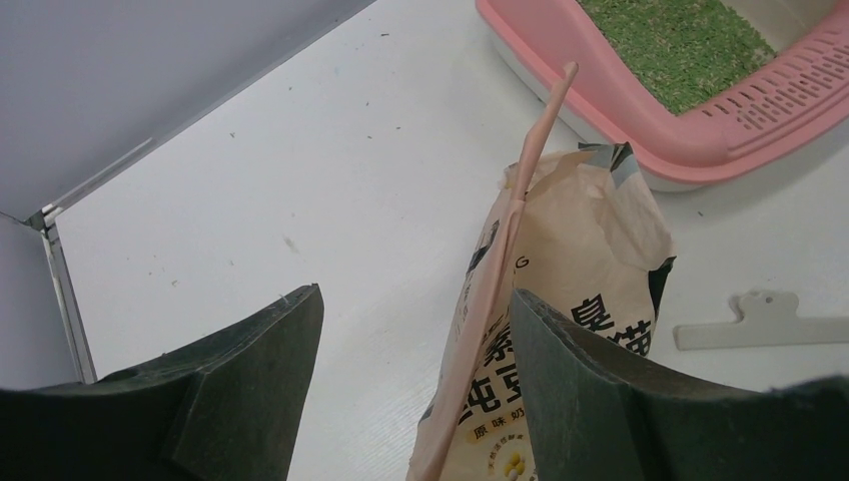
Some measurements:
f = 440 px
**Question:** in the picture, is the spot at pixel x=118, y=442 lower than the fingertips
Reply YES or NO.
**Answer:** YES.

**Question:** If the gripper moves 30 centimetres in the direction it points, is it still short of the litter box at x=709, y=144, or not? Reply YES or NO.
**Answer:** NO

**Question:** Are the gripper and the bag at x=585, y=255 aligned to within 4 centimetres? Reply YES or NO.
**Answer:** NO

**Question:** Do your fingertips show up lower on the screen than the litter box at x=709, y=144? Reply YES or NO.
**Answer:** YES.

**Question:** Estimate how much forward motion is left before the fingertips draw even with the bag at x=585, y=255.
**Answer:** It's 0.051 metres.

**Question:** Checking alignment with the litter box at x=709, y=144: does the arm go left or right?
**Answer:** Right.

